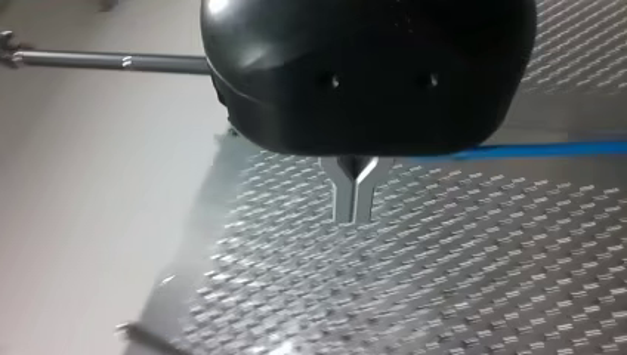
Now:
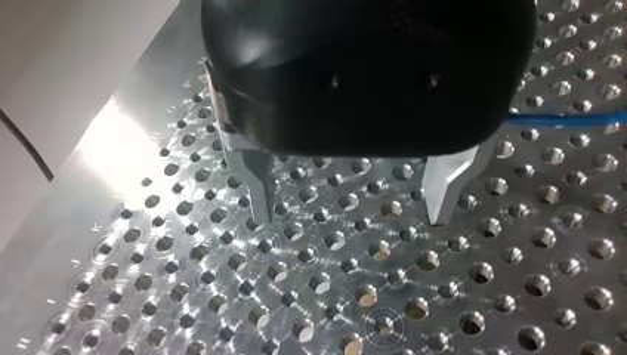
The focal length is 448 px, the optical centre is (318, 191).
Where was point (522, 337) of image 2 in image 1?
out of view
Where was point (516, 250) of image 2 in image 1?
out of view
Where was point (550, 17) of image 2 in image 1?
out of view
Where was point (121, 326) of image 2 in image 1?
out of view
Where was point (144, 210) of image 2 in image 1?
out of view
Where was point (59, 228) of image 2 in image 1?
out of view
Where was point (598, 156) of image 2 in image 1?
out of view
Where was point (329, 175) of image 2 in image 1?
out of view
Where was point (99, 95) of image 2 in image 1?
out of view
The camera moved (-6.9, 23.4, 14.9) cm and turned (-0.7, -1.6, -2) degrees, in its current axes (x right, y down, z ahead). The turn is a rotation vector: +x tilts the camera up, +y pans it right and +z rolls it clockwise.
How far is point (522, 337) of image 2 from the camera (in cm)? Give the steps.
Match in image 1: out of view, so can't triangulate
Depth by eye ≈ 16.2 cm
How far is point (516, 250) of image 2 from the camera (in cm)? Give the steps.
Match in image 1: out of view, so can't triangulate
Depth by eye ≈ 17.7 cm
